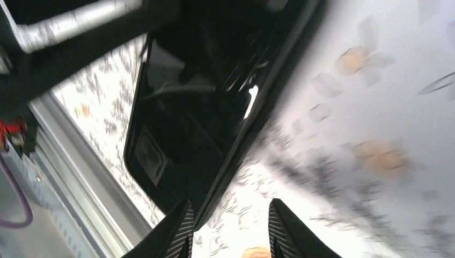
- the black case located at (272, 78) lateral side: right
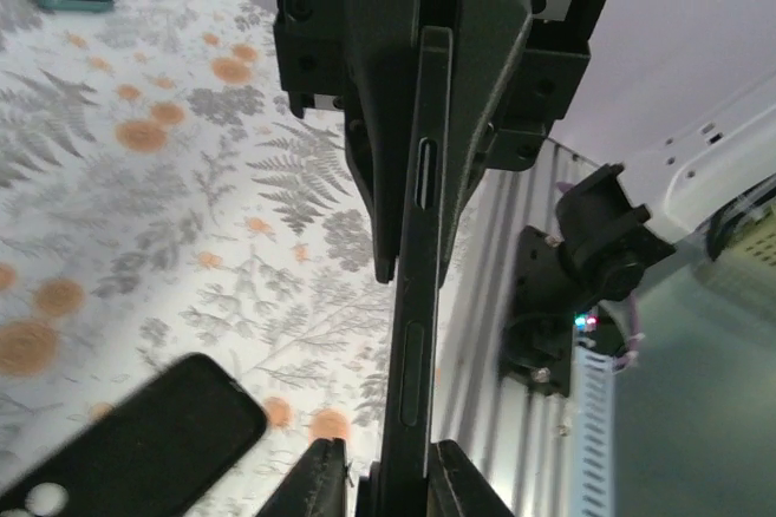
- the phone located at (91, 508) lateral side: left
